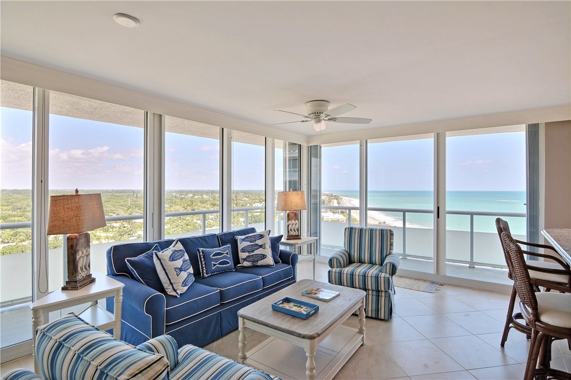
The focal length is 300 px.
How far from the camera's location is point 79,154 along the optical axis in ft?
9.66

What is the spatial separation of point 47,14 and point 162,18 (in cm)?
67

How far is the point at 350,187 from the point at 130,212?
380 centimetres

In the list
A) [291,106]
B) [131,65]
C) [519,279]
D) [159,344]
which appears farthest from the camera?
[291,106]

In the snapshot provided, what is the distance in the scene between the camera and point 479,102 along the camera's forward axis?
3.55 meters

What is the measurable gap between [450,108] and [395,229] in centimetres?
239

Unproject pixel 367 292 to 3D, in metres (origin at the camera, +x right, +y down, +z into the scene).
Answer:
(0.93, 1.17, 3.35)

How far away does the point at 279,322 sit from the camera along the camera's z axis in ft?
7.18

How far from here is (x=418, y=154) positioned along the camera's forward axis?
5078 mm

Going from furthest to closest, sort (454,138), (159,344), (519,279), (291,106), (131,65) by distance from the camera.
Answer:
(454,138)
(291,106)
(131,65)
(519,279)
(159,344)

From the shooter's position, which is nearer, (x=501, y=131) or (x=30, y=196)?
(x=30, y=196)

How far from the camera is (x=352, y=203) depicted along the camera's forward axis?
5.73m

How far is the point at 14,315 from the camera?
256 centimetres

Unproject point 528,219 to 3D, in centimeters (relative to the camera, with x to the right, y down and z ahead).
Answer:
(336, 41, 408)

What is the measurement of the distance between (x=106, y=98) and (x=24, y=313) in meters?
2.12

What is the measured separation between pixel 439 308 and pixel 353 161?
2914 mm

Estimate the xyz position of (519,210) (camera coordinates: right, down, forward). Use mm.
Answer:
(3347, 297, 4230)

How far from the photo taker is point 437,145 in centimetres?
468

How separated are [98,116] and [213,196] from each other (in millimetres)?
1714

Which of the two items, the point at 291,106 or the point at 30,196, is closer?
the point at 30,196

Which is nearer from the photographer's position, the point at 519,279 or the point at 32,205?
the point at 519,279

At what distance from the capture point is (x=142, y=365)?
0.88 m

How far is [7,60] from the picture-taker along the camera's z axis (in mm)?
2363
